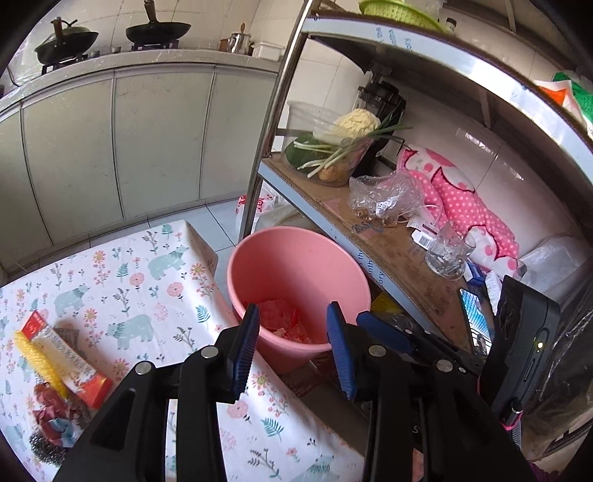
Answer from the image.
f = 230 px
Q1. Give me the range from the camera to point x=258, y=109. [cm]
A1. The photo places point x=258, y=109 at a depth of 89.7 centimeters.

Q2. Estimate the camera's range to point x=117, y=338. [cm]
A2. The distance from the camera to point x=117, y=338 is 19.7 centimeters.

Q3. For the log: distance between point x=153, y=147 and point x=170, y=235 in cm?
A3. As the crow flies, point x=153, y=147 to point x=170, y=235 is 66.5 centimeters.

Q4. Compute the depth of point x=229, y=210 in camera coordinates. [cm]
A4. Relative to the camera, point x=229, y=210 sits at a depth of 117.2 centimeters.

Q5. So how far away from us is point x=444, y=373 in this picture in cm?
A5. The z-distance from the camera to point x=444, y=373 is 5.9 centimeters.

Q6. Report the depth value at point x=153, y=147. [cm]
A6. The camera sees point x=153, y=147 at a depth of 71.0 centimeters.

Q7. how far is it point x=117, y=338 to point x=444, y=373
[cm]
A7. The straight-line distance between point x=117, y=338 and point x=444, y=373 is 30.4 centimeters.

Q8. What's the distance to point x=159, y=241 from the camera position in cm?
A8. The camera is separated from point x=159, y=241 by 30.6 centimeters.

